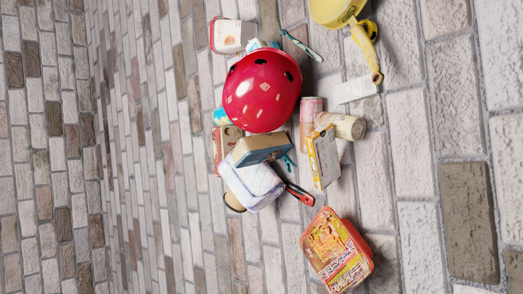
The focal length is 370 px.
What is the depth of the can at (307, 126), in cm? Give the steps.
Endpoints: (307, 96), (306, 153)
Physical span ~ 14.8 cm
Span in pixels = sqrt((307 - 306)**2 + (153 - 96)**2) = 57 px
Depth = focal length * physical span / span in pixels = 370 * 14.8 / 57 = 96.1 cm
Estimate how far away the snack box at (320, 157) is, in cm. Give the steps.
Endpoints: (318, 127), (327, 186)
Physical span ~ 14.2 cm
Span in pixels = sqrt((327 - 318)**2 + (186 - 127)**2) = 60 px
Depth = focal length * physical span / span in pixels = 370 * 14.2 / 60 = 87.6 cm
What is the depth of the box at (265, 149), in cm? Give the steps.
Endpoints: (231, 155), (292, 142)
Physical span ~ 17.4 cm
Span in pixels = sqrt((292 - 231)**2 + (155 - 142)**2) = 62 px
Depth = focal length * physical span / span in pixels = 370 * 17.4 / 62 = 103.8 cm
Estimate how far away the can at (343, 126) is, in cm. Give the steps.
Endpoints: (314, 122), (366, 130)
Physical span ~ 12.5 cm
Span in pixels = sqrt((366 - 314)**2 + (130 - 122)**2) = 53 px
Depth = focal length * physical span / span in pixels = 370 * 12.5 / 53 = 87.3 cm
